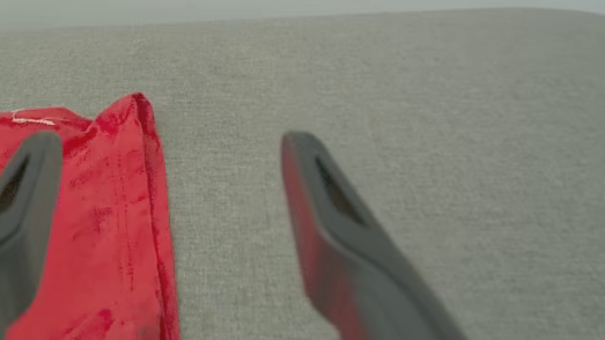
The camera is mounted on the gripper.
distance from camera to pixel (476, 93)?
Approx. 0.385m.

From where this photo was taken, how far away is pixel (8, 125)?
Approx. 0.301m.

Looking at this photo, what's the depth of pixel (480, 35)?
Approx. 0.453m.

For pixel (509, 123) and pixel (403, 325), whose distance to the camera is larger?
Pixel (509, 123).

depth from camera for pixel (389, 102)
Approx. 0.369m.

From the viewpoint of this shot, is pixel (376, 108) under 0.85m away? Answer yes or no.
Yes.

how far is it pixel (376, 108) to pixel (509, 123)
Approx. 0.074m.

